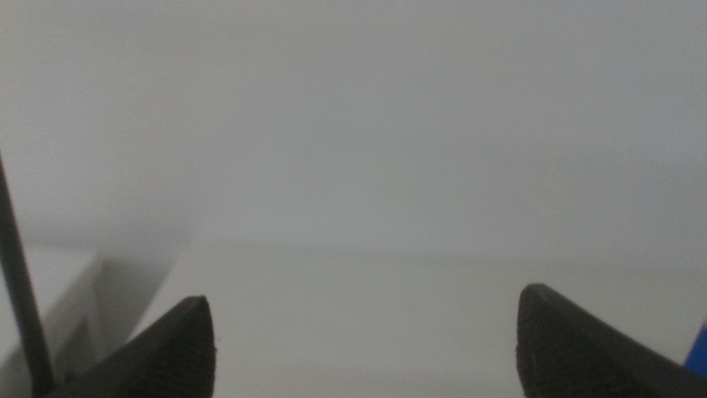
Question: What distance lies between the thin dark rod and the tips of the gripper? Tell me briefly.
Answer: About 43.6 cm from the thin dark rod.

